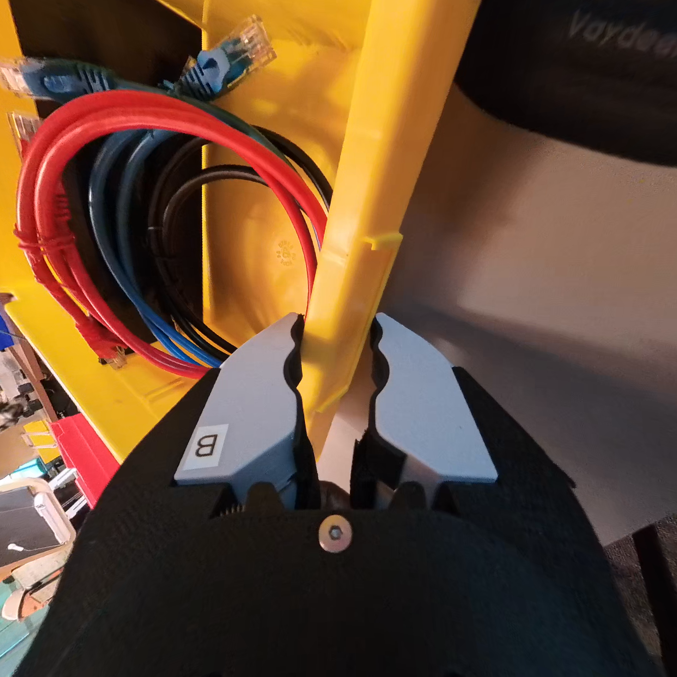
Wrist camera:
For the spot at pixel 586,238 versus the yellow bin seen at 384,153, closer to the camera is the yellow bin seen at 384,153.
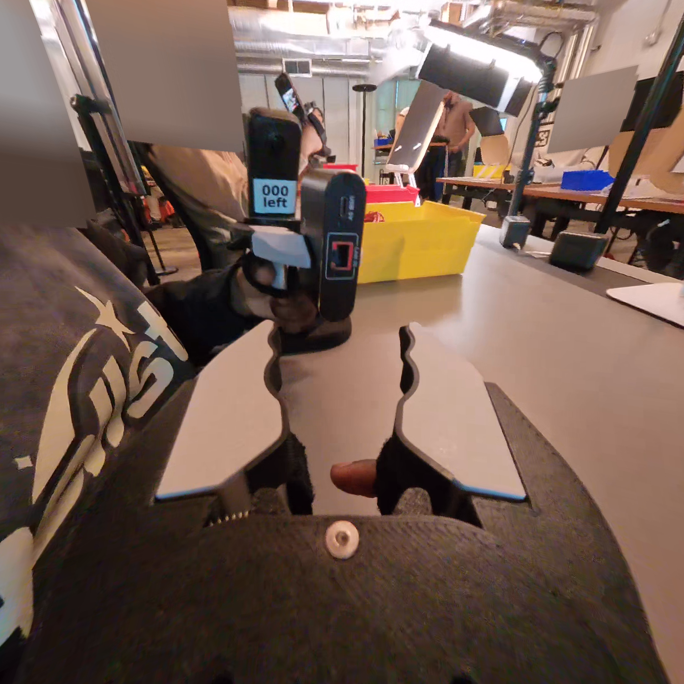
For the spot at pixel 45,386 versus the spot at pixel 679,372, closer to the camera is the spot at pixel 45,386.
